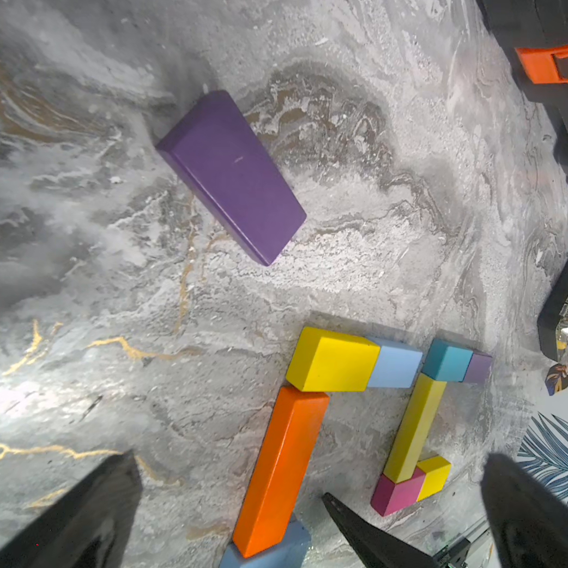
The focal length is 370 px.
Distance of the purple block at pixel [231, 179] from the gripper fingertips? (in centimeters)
Approximately 9.5 centimetres.
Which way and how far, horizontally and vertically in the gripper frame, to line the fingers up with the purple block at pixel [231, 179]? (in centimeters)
Left 2.9 centimetres; up 5.6 centimetres.
